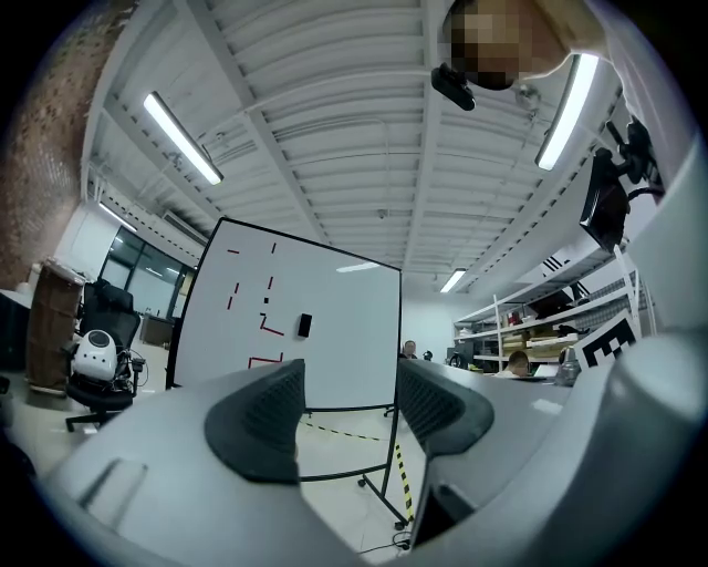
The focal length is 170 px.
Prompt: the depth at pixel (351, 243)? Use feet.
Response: 10.4

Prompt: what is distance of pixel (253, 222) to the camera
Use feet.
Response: 8.9

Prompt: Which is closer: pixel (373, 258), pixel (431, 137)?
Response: pixel (431, 137)

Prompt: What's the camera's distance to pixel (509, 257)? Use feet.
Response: 8.7

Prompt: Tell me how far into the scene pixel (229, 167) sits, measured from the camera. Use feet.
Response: 5.3

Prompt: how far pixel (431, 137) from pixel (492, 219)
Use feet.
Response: 5.7

